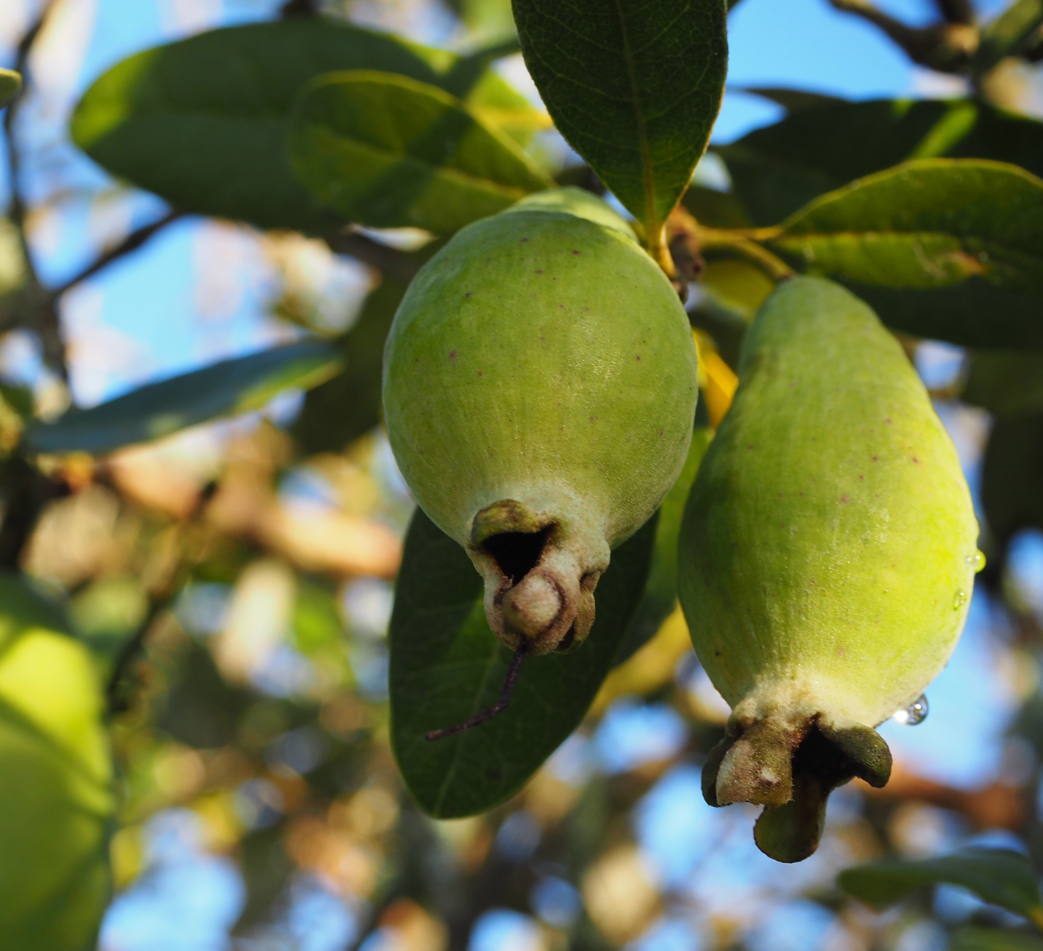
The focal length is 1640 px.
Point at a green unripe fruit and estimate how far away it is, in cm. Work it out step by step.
Pixel: (820, 557)
Edges: (795, 857), (845, 290)
Span in pixels = √((845 − 795)² + (857 − 290)²) = 569 px
Real span ≈ 5.7 cm
Depth = focal length × real span / span in pixels = 1640 × 5.7 / 569 = 16.4 cm
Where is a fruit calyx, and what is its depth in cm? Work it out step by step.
Pixel: (791, 774)
Edges: (703, 795), (889, 751)
Span in pixels = √((889 − 703)² + (795 − 751)²) = 191 px
Real span ≈ 1.8 cm
Depth = focal length × real span / span in pixels = 1640 × 1.8 / 191 = 15.5 cm
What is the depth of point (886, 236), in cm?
19.9
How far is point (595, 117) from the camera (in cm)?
18.2
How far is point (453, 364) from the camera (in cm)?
15.6
